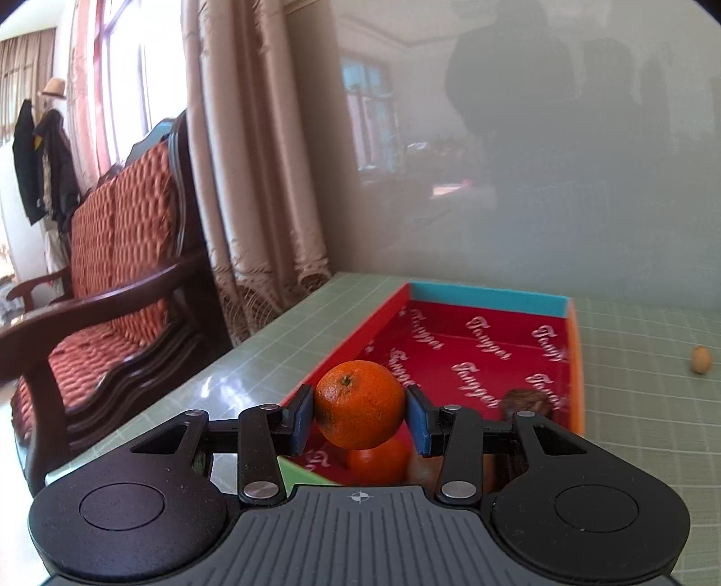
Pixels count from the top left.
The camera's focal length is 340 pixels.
Relative to the orange mandarin at x=359, y=404, the dark brown fruit at x=530, y=401 is further back by 8.3 cm.
Along the camera's viewing axis, the spot at pixel x=434, y=299 is 33.4 cm out.
The distance between the lens and the red box at x=491, y=302 is 30.6 cm.
When the spot at pixel x=414, y=176 and the spot at pixel x=536, y=71 are compared by distance to the camera, the closer is the spot at pixel x=536, y=71.
The Euclidean distance from the orange mandarin at x=359, y=404 to the red box at x=491, y=302 measures 22.9 cm.
